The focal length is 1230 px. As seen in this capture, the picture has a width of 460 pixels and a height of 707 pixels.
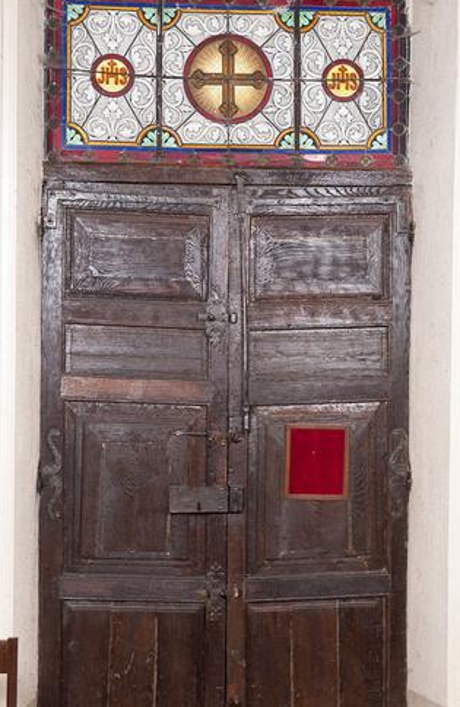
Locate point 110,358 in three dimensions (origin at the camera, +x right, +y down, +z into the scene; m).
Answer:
(-0.46, 0.02, 4.69)

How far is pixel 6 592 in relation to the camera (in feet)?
14.3

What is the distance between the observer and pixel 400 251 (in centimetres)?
477

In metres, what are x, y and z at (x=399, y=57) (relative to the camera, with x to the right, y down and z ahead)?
(0.66, -1.15, 4.82)

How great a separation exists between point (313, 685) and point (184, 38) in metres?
2.53

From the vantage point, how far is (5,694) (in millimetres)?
4282

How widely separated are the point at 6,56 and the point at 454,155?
164 centimetres

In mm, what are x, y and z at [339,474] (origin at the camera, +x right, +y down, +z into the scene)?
(424, 466, 4765)

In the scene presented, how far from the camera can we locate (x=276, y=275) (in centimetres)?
477

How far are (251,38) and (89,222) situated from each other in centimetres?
94

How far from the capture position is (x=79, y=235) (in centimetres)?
470

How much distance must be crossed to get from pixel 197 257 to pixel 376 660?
170 cm

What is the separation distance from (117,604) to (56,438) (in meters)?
0.67

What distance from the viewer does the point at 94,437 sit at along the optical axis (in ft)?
15.4

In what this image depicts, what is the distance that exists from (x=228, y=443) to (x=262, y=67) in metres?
1.45

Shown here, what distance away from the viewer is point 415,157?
15.6 ft

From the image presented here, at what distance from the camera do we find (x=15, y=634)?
441 centimetres

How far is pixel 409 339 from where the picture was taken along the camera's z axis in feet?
15.7
